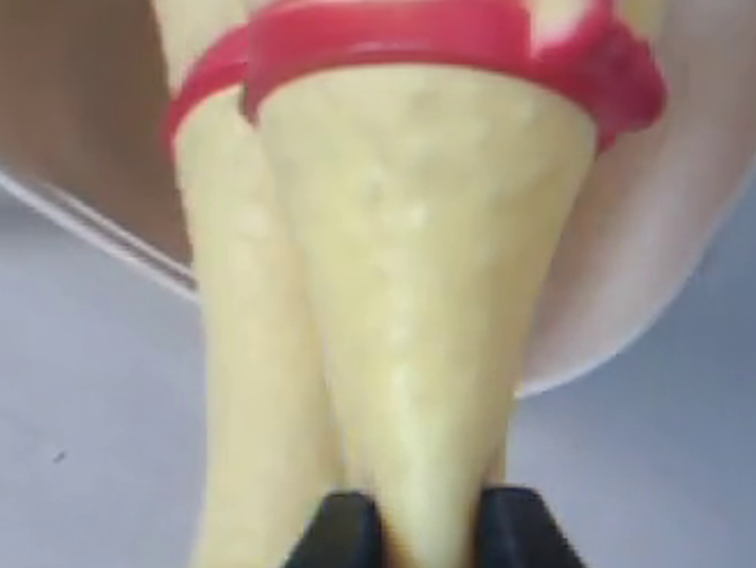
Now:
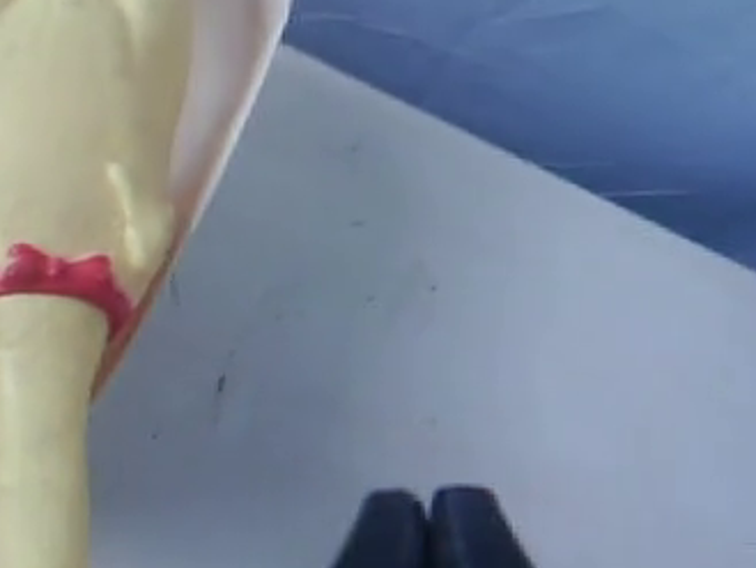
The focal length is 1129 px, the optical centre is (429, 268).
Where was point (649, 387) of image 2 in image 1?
out of view
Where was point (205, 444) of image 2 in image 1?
[687, 293]
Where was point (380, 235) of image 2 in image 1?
out of view
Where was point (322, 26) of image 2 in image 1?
out of view
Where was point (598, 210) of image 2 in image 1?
out of view
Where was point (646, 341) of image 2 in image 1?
out of view
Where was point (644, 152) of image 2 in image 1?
out of view
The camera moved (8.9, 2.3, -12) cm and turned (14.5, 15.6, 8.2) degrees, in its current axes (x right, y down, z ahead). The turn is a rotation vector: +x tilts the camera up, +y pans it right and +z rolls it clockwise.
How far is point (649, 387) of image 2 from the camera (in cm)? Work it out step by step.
Same point in image 1: out of view, so can't triangulate
Estimated depth ≈ 61.0 cm
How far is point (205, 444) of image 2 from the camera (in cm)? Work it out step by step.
Same point in image 1: (687, 293)
Lens distortion: small
Without the rotation = (687, 293) rotated by (-14.5, -15.6, -8.2) degrees = (400, 567)
Disparity in x = 400 - 205 = 195 px
Pixels from centre = 400 - 429 = -29 px
Depth = (focal length * move right - pixels from centre * move ahead) / disparity = (1129 * 8.9 - (-29) * (-12)) / 195 = (10048.1 - 348) / 195 = 9700.1 / 195 = 49.7 cm
